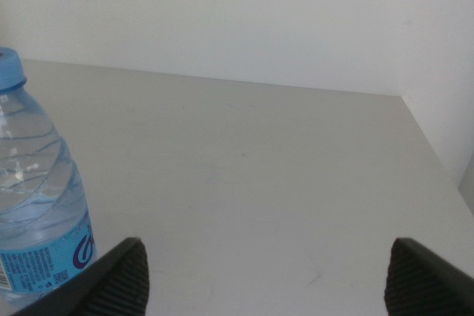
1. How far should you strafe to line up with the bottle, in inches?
left: 4.9
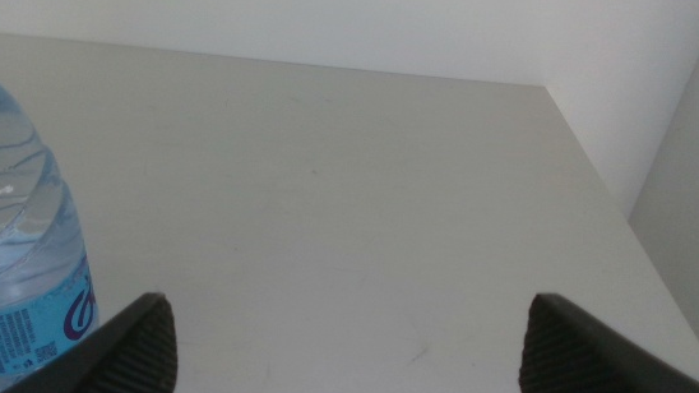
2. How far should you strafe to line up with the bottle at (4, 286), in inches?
left: 4.9
